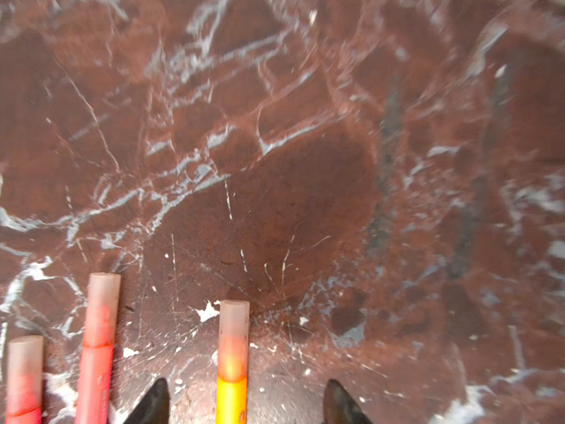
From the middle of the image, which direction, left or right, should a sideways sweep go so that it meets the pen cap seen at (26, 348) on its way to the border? left
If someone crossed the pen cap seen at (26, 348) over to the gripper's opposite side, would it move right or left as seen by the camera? right
